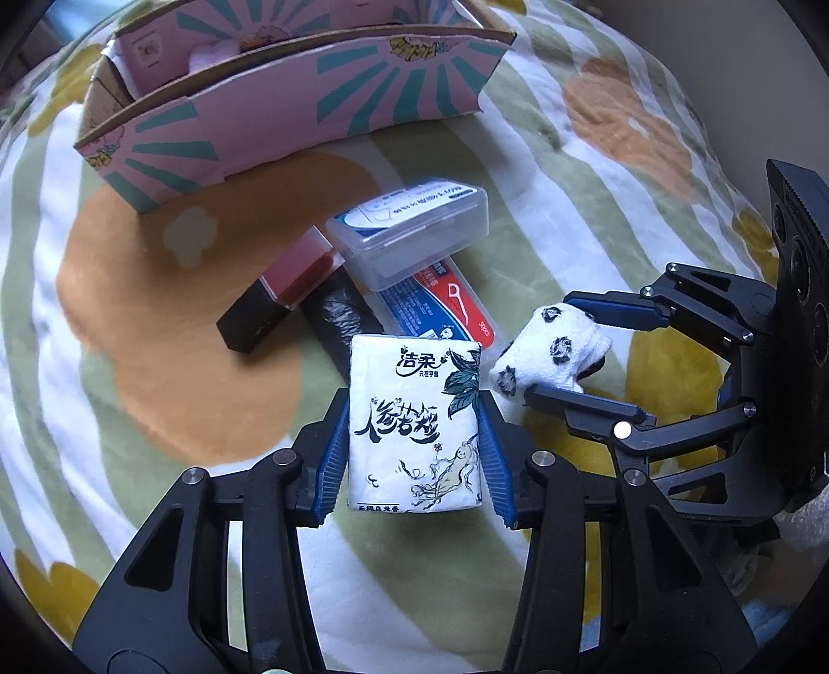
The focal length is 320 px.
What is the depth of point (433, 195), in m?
0.178
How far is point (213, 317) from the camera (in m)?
0.168
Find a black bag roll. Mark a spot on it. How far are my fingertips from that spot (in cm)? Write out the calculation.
Where the fingertips would meet: at (414, 401), depth ~ 13.1 cm
Black bag roll: at (338, 314), depth ~ 17.6 cm
Ahead = object depth - fingertip depth = 17.6 - 13.1 = 4.5 cm
Right of the fingertips ~ -4.3 cm
Down from the fingertips ~ -3.7 cm
Total distance = sqrt(ahead**2 + right**2 + down**2) = sqrt(4.5**2 + (-4.3)**2 + (-3.7)**2) = 7.2 cm
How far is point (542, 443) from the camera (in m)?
0.171
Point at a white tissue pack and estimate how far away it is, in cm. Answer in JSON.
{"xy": [413, 422], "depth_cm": 10.1}
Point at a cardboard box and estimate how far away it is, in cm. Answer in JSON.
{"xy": [320, 71], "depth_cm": 14.6}
